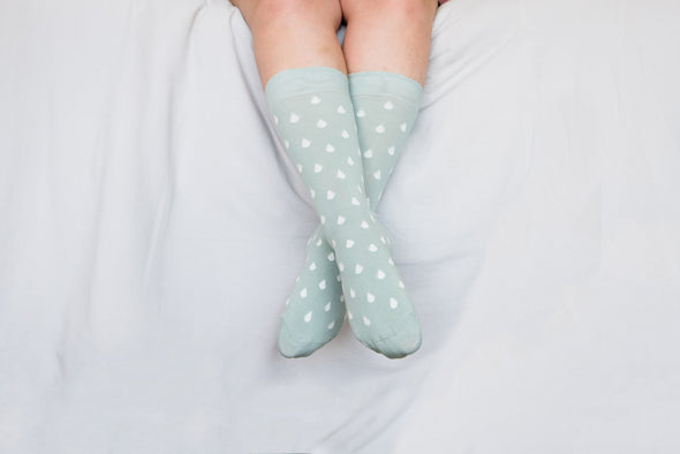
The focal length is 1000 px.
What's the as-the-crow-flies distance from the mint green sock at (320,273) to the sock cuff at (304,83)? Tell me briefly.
Looks like 0.24m.
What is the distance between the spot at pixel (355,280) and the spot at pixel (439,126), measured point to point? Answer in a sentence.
They're about 0.30m apart.
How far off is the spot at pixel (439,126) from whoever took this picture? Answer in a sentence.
It's 1.38m away.
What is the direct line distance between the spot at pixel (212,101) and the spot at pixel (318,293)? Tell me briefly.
About 0.32m.
